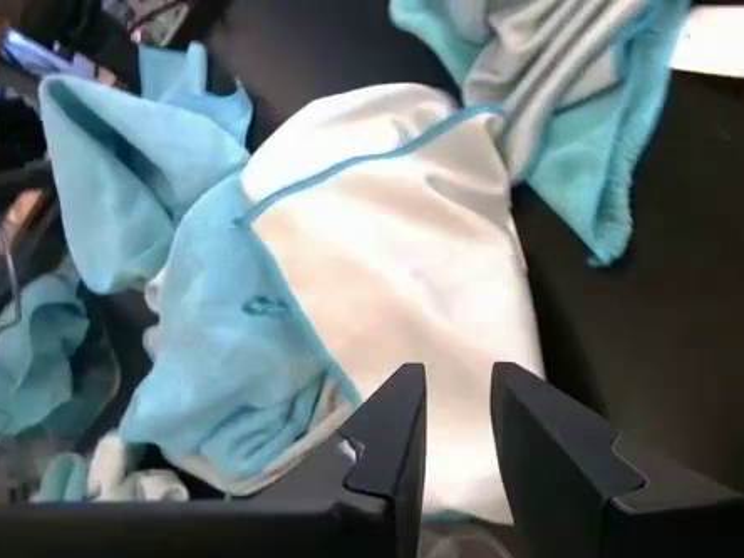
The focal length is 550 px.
Aiming the end effector at the sky-blue towel near (510, 42) requires, in the camera image, a move up.
Horizontally, the sky-blue towel near (510, 42) is offset from the gripper to the right.
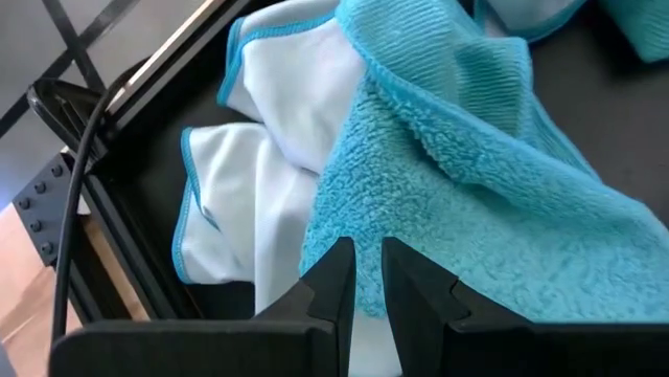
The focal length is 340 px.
Aiming the end effector at the teal microfiber towel near (458, 176) requires, in the camera image, a move up.
Horizontally, the teal microfiber towel near (458, 176) is offset from the gripper to the right.
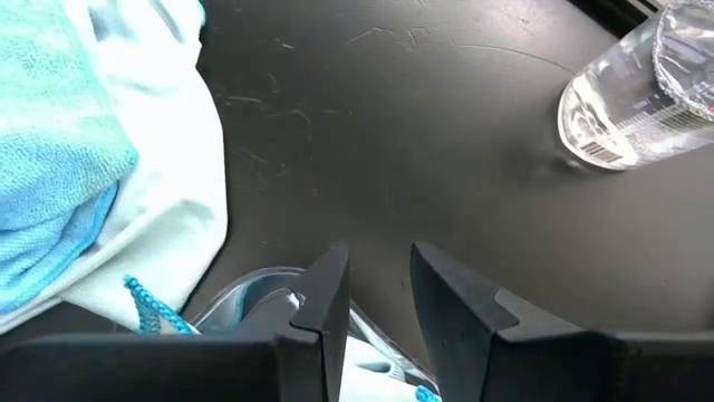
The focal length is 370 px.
Aiming the end effector at the teal towel near (68, 152) requires, in the camera image, a move up.
Horizontally, the teal towel near (68, 152) is offset from the gripper to the left.
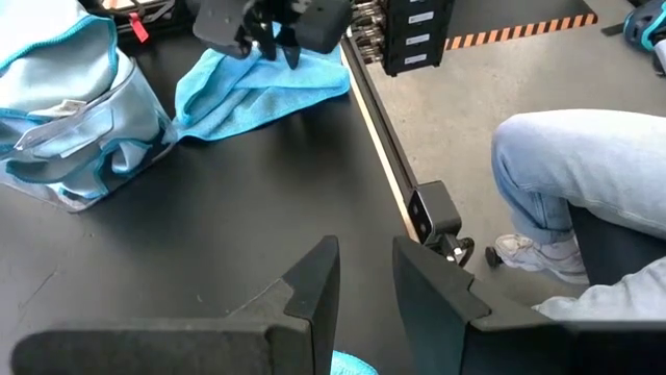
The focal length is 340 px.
Aiming the end effector at the teal microfiber towel near (236, 94) requires, in the camera image, a move up.
Horizontally, the teal microfiber towel near (236, 94) is offset from the gripper to the left.
